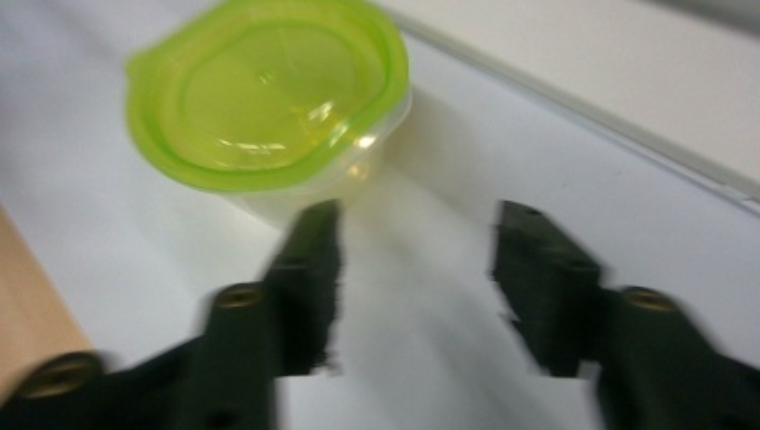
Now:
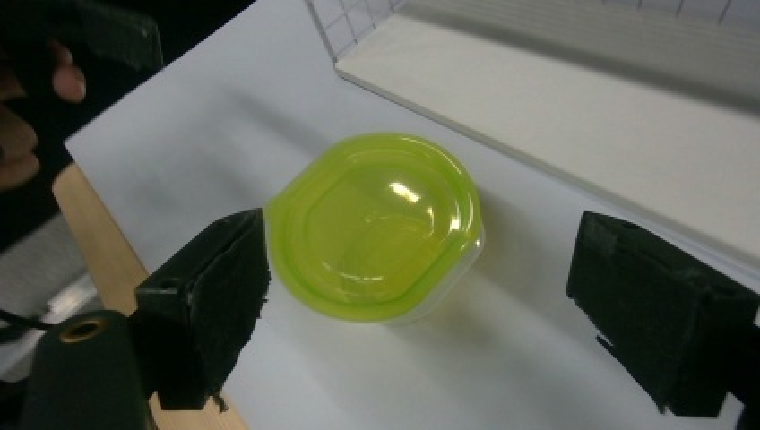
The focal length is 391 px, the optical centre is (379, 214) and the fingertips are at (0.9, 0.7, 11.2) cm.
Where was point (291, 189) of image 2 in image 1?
[168, 42]
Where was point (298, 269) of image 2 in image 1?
[163, 135]
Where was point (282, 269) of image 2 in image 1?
[139, 133]
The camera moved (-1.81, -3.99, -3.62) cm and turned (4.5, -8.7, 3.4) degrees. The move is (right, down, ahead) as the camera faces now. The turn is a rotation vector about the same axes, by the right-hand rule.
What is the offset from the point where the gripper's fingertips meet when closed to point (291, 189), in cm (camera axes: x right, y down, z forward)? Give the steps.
Same point in image 1: (168, 42)
Lens distortion: small
Without the rotation = (168, 42) rotated by (-4.5, 8.7, -3.4) degrees = (236, 97)
Parallax in y = 97 - 189 = -92 px
Pixels from centre = 97 - 214 = -117 px
Depth = (focal length × move down - pixels from centre × move ahead) / parallax = (391 × (-3.99) - (-117) × (-3.62)) / (-92) = (-1560.09 - 423.54) / (-92) = -1983.63 / (-92) = 21.6 cm
Right of the camera = (x - centre x) × depth / focal length = (291 - 379) × 21.6 / 391 = -4.9 cm
Down from the camera = (y - centre y) × depth / focal length = (189 - 214) × 21.6 / 391 = -1.4 cm
From the fingertips = (right, down, depth) - fingertips = (-4.9, -1.4, 21.6) - (0.9, 0.7, 11.2) = (-5.8, -2.1, 10.4) cm
Between the fingers? no
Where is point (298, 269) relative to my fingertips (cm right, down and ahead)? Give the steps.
Same point in image 1: (163, 135)
Lens distortion: small
Without the rotation = (163, 135) rotated by (-4.5, 8.7, -3.4) degrees = (234, 181)
Parallax in y = 181 - 269 = -88 px
Pixels from centre = 181 - 214 = -33 px
Depth = (focal length × move down - pixels from centre × move ahead) / parallax = (391 × (-3.99) - (-33) × (-3.62)) / (-88) = (-1560.09 - 119.46) / (-88) = -1679.55 / (-88) = 19.1 cm
Right of the camera = (x - centre x) × depth / focal length = (298 - 379) × 19.1 / 391 = -4.0 cm
Down from the camera = (y - centre y) × depth / focal length = (269 - 214) × 19.1 / 391 = 2.7 cm
From the fingertips = (right, down, depth) - fingertips = (-4.0, 2.7, 19.1) - (0.9, 0.7, 11.2) = (-4.9, 2.0, 7.9) cm
Between the fingers? no
